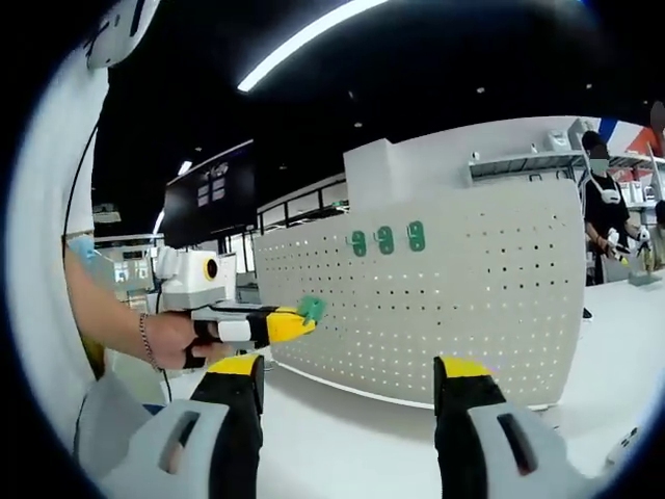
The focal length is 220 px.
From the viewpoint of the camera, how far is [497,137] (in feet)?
6.385

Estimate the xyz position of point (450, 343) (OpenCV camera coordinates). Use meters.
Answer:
(0.166, 0.138, 0.296)

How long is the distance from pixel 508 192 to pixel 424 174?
271.2 cm

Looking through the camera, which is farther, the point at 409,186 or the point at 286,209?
the point at 286,209

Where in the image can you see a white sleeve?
[57, 177]

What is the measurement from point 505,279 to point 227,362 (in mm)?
324

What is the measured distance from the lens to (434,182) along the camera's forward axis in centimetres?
255.3

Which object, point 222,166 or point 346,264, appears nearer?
point 346,264

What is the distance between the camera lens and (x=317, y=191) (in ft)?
13.707

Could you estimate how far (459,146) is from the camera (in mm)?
2278

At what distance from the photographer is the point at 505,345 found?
0.243 metres

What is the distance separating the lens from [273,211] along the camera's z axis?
5169mm

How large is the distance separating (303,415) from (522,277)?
17.50 inches

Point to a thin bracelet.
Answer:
(142, 331)

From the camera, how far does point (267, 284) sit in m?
0.555

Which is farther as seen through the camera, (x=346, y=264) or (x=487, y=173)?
(x=487, y=173)

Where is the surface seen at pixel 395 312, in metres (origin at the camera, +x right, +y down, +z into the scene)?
(0.084, 0.095, 0.350)

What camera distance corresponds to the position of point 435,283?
0.308 m

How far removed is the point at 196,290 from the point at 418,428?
1.256 ft
